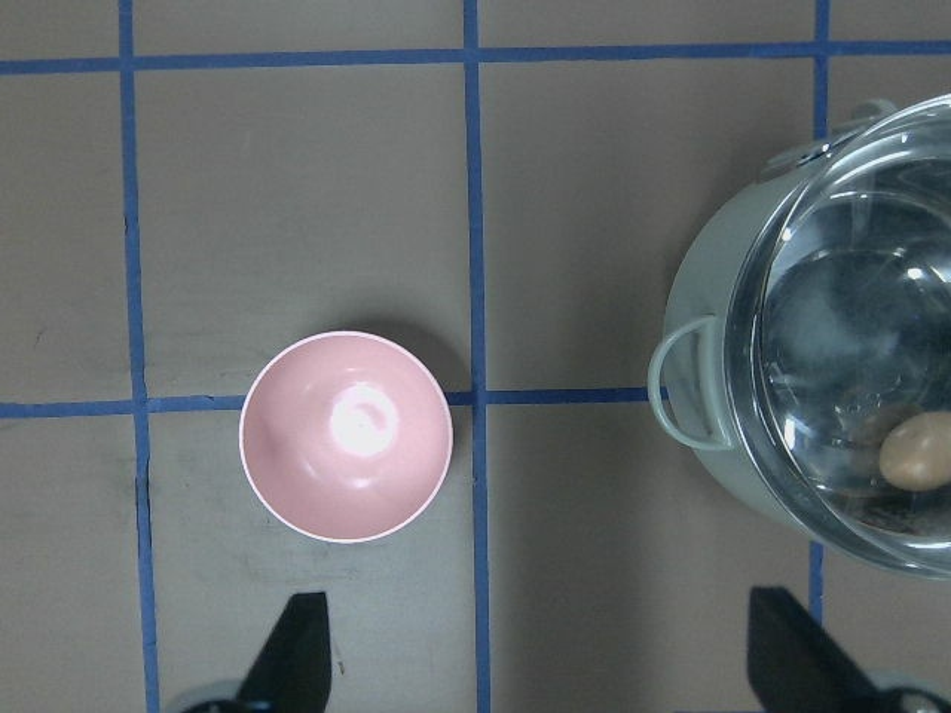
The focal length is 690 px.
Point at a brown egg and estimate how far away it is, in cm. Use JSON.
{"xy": [916, 449], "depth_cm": 41.8}
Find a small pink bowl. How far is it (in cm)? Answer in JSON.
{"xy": [345, 437], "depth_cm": 48.2}
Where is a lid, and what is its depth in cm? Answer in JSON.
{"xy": [840, 312], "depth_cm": 43.7}
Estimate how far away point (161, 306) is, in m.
0.49
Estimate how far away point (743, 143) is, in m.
0.48
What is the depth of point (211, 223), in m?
0.48
